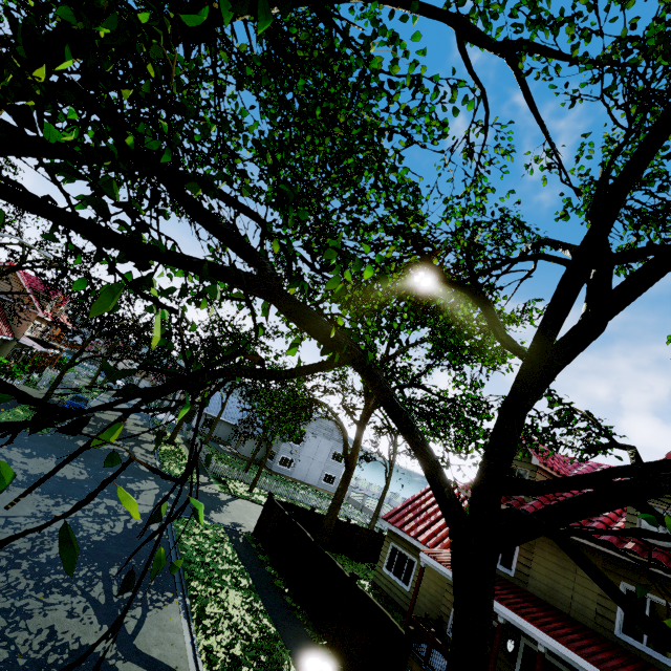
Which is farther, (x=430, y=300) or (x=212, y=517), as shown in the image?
(x=212, y=517)

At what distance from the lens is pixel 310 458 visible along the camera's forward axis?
4406cm

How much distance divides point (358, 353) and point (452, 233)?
4.99 m

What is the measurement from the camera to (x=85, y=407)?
95.0 feet

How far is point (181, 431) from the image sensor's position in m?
45.6

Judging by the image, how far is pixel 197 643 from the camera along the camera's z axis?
349 inches

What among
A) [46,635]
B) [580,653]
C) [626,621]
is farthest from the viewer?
[626,621]

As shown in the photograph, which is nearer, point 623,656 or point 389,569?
point 623,656

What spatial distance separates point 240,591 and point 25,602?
653cm

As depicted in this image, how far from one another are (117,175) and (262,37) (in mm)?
6069

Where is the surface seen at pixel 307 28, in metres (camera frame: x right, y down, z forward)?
(-0.91, -10.03, 10.98)

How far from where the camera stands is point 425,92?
7.27 metres

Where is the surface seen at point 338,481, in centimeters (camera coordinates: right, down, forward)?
(36, 1997, 4581)

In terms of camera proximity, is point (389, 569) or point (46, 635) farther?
point (389, 569)

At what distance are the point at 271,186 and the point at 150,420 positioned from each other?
4449 cm

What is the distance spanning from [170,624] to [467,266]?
12.1 m

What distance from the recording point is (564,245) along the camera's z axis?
8.05 m

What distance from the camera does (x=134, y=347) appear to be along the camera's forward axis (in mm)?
3746

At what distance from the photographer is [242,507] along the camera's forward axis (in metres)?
22.9

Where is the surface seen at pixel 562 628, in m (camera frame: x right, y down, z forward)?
(6.50, 8.39, 9.60)

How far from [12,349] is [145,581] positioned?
110 ft

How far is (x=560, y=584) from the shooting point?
11.0m

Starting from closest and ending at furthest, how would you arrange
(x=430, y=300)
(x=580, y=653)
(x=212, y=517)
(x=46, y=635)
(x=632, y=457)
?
(x=632, y=457), (x=46, y=635), (x=580, y=653), (x=430, y=300), (x=212, y=517)
